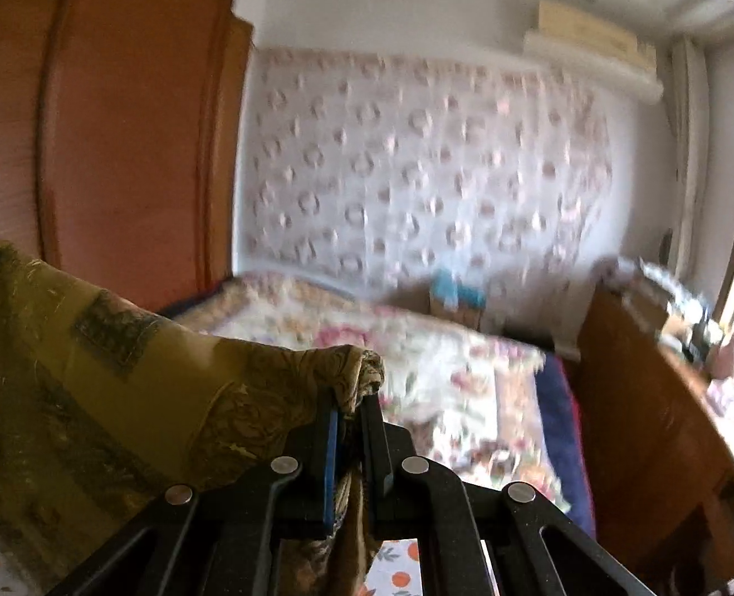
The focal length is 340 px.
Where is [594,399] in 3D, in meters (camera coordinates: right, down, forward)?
(1.182, 0.504, 1.444)

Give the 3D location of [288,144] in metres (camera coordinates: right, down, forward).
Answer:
(-0.481, -0.974, 1.989)

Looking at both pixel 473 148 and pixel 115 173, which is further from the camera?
pixel 473 148

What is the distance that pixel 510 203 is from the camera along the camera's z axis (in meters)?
1.837

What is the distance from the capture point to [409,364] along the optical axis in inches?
46.51

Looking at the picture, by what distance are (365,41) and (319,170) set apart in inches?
35.02

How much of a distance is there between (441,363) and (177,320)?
0.957m

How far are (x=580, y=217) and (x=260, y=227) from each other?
2.055m

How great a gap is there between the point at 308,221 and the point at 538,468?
1.865 m

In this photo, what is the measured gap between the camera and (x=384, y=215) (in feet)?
6.682

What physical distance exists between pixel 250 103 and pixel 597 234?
2.350 meters

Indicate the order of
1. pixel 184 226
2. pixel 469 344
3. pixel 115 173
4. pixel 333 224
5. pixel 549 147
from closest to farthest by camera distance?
pixel 115 173 < pixel 184 226 < pixel 469 344 < pixel 549 147 < pixel 333 224

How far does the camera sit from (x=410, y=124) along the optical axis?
1.803 metres

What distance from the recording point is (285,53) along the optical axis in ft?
5.782

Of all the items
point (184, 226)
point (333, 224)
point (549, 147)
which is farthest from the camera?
point (333, 224)

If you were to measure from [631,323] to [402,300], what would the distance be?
4.551 ft

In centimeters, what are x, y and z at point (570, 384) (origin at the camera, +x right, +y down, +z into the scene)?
(120.9, 49.3, 174.0)

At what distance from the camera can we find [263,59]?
179.9 centimetres

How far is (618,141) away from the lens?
4.946ft

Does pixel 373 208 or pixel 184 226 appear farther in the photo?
pixel 373 208

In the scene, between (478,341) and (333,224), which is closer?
(478,341)

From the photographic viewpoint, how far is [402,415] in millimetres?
934

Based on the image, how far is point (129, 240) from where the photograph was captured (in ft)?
2.921
